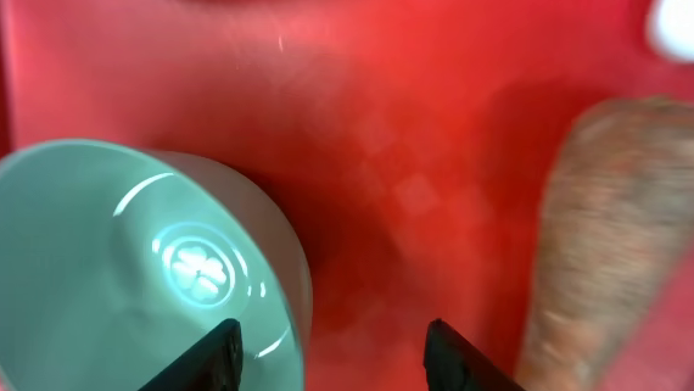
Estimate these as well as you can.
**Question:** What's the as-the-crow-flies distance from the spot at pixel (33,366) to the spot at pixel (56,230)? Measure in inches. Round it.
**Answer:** 2 inches

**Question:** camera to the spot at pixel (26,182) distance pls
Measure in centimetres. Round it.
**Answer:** 12 centimetres

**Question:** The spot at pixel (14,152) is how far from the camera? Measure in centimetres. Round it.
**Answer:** 17 centimetres

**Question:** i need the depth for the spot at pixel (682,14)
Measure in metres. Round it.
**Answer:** 0.10 metres

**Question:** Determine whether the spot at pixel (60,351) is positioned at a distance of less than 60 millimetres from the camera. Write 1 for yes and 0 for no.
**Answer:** 0

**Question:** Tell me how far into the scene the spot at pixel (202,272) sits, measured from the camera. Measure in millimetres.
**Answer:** 155 millimetres

